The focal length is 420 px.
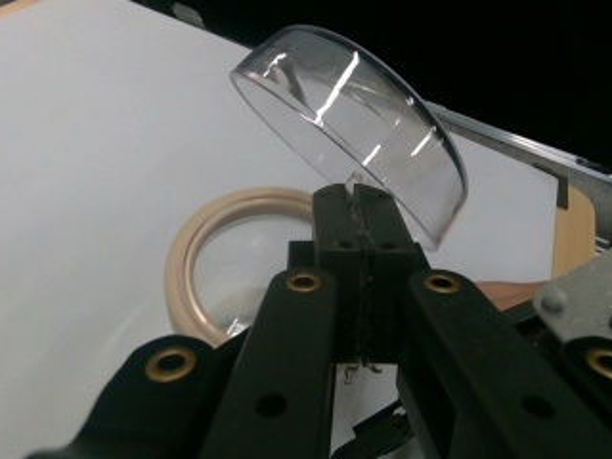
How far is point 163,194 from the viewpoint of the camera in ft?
0.928

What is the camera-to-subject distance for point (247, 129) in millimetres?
335

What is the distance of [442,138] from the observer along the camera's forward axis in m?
0.125

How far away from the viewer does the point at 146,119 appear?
12.74 inches

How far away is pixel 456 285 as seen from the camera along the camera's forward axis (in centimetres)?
7.6

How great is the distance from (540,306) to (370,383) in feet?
0.441

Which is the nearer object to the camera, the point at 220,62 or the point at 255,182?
the point at 255,182

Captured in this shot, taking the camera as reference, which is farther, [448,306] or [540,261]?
[540,261]

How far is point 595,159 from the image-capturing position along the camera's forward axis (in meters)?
1.176

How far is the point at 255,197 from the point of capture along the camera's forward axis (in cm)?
16.8

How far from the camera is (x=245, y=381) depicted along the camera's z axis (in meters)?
0.056

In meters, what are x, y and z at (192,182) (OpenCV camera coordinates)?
(-0.079, -0.033, 0.293)

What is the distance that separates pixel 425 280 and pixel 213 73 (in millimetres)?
345

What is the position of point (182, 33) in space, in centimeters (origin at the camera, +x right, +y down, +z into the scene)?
(-11.9, -18.9, 40.3)

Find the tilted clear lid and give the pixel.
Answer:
(350, 131)

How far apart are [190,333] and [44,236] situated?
0.557 feet

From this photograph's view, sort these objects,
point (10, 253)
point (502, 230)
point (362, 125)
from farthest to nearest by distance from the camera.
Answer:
point (502, 230)
point (10, 253)
point (362, 125)
